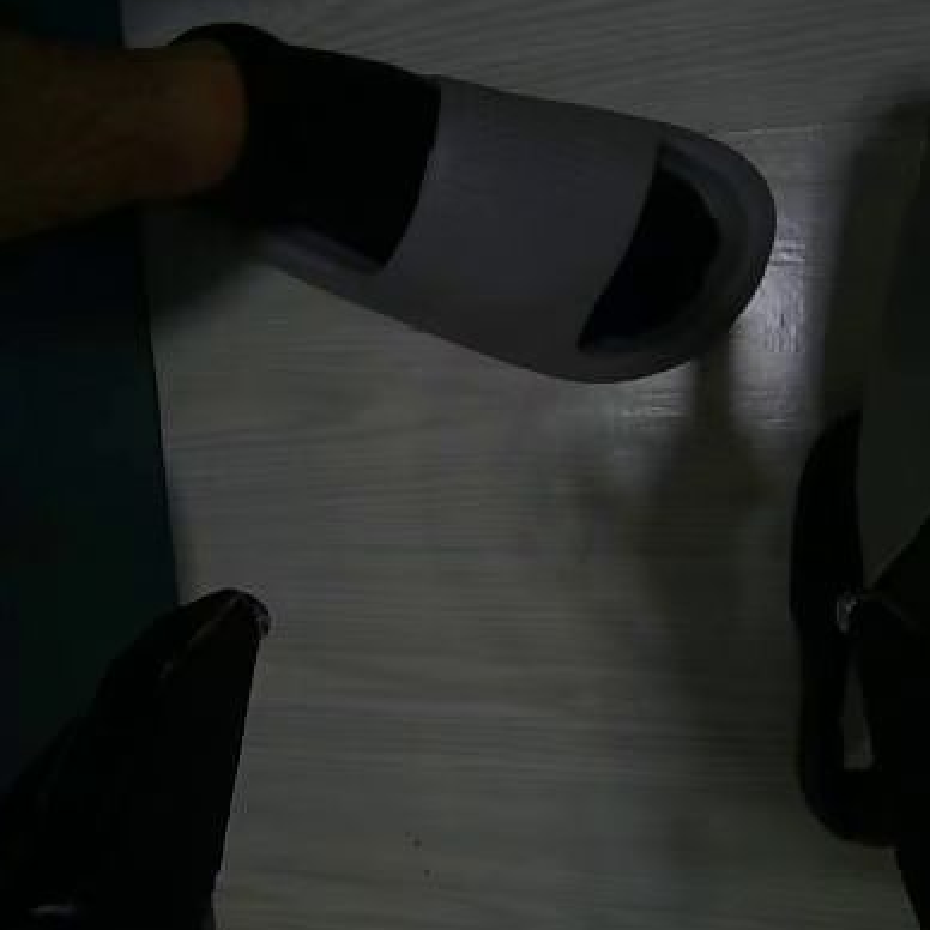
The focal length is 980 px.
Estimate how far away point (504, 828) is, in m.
0.511
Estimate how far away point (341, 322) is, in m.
0.449
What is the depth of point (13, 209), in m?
0.271
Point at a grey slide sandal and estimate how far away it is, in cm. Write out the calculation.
Position in the image: (535, 188)
Edge pixels: (480, 351), (563, 103)
Size in pixels = sqrt((563 - 480)^2 + (351 - 103)^2) = 262 px
Actual size: about 10.7 cm
Depth = focal length * actual size / size in pixels = 980 * 10.7 / 262 = 40.0 cm
